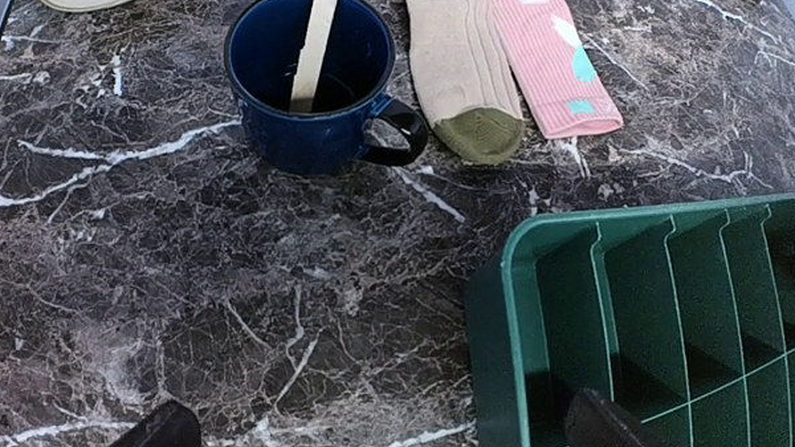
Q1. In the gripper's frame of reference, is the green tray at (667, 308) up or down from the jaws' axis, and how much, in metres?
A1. In gripper coordinates, the vertical correction needed to align with the green tray at (667, 308) is 0.075 m down.

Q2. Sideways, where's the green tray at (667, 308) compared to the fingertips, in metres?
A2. 0.174 m right, roughly.

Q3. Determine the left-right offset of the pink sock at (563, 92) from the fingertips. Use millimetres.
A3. Roughly 149 mm right for the pink sock at (563, 92).

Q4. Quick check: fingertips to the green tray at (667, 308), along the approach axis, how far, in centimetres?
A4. Close to 11.9 cm.

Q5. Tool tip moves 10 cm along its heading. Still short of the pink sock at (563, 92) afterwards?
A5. Yep.

